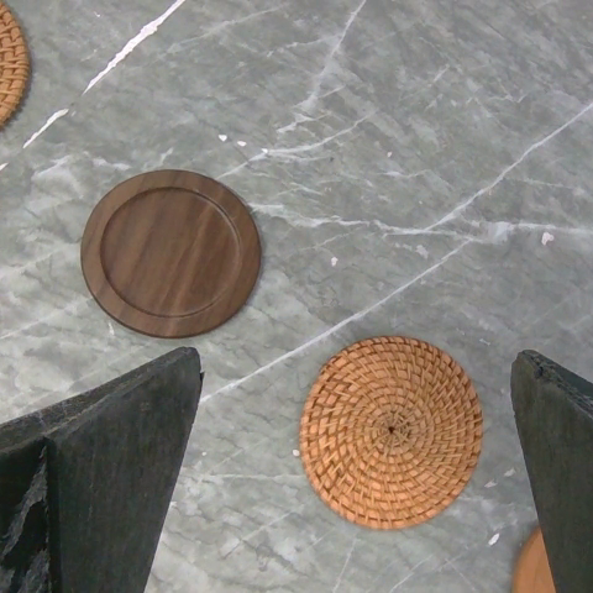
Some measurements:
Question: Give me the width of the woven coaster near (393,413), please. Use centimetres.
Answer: Somewhere near 10.6cm.

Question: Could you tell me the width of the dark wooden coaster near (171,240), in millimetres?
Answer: Probably around 89mm.

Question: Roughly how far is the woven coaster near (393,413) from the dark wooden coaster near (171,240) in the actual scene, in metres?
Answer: Roughly 0.153m in a straight line.

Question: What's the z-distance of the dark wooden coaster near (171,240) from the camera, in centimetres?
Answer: It's roughly 28.3cm from the lens.

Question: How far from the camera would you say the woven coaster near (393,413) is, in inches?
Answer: The depth is 11.9in.

